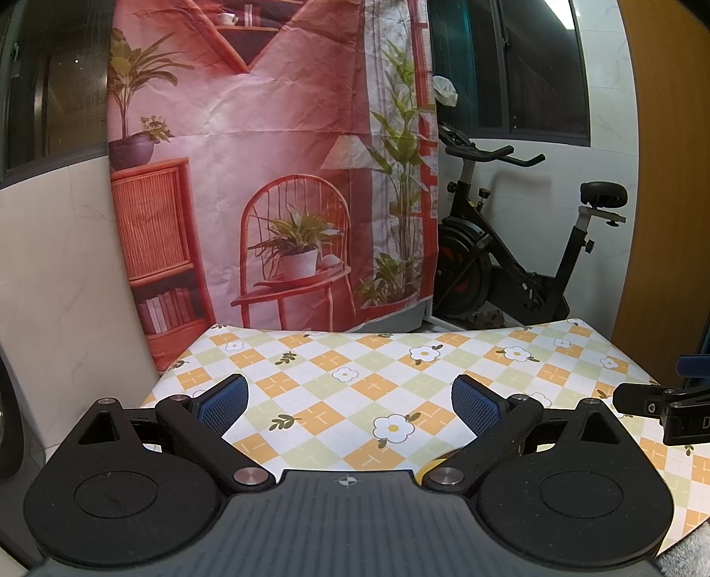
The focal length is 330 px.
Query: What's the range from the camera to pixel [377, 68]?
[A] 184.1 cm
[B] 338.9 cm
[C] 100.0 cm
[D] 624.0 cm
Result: [C]
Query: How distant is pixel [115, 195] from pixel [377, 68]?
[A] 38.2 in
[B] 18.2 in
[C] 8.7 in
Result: [A]
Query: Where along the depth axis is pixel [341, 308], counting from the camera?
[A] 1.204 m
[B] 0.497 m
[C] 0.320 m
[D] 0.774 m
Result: [A]
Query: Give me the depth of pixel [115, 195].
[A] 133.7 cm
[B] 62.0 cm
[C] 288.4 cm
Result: [B]
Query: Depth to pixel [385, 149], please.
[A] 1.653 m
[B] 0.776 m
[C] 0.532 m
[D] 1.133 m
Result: [D]
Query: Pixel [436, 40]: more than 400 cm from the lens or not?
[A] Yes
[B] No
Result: [B]
